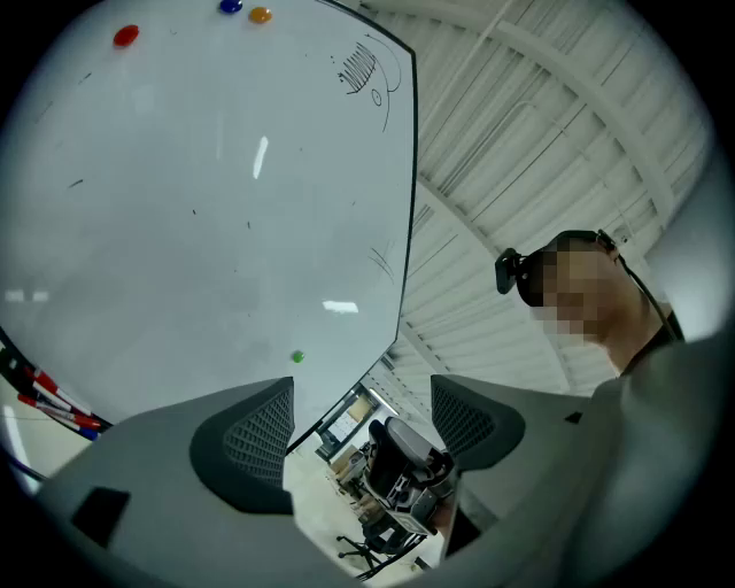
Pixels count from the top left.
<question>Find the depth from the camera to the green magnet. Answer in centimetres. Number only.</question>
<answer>37.2</answer>
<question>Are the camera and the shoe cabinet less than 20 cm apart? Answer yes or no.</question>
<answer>Not visible.</answer>
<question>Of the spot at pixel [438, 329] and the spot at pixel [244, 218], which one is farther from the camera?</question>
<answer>spot at pixel [438, 329]</answer>
